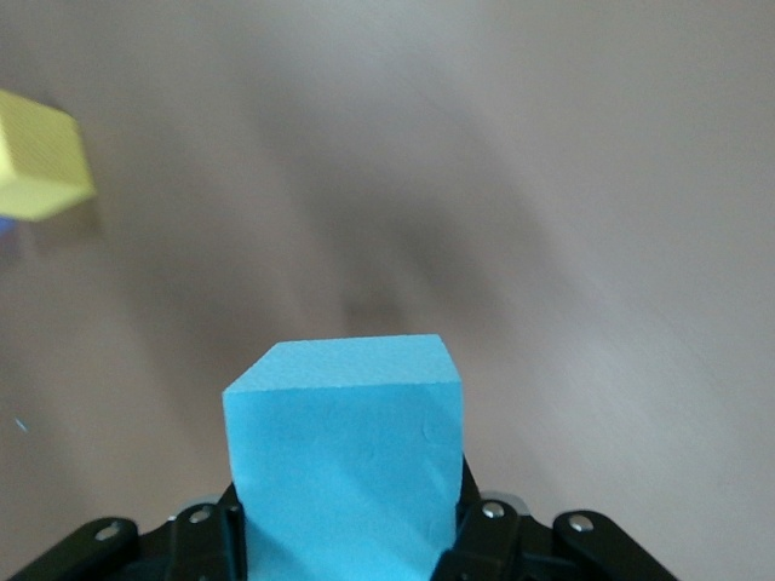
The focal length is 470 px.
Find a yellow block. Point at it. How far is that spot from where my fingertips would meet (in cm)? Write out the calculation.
Where the fingertips would meet: at (359, 463), depth: about 16.4 cm
Yellow block: at (44, 170), depth: about 30.6 cm
Ahead = object depth - fingertip depth = 30.6 - 16.4 = 14.2 cm
Right of the fingertips: about -21.7 cm
Down from the fingertips: about -14.0 cm
Distance = sqrt(ahead^2 + right^2 + down^2) = sqrt(14.2^2 + (-21.7)^2 + (-14.0)^2) = 29.5 cm
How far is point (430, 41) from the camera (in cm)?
28.2
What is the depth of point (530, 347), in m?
0.274
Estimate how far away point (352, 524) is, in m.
0.120
